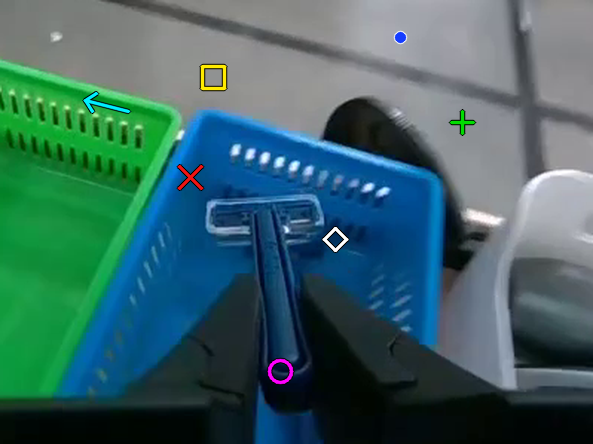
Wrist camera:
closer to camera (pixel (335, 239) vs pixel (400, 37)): pixel (335, 239)
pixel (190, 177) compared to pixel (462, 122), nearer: pixel (190, 177)
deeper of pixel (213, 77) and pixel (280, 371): pixel (213, 77)
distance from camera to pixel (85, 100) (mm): 205
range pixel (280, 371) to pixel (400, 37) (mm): 1887
